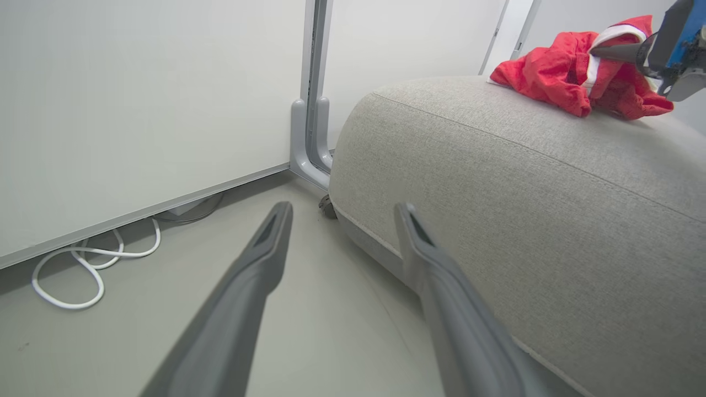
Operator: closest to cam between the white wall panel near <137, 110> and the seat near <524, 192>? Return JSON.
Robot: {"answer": "seat"}
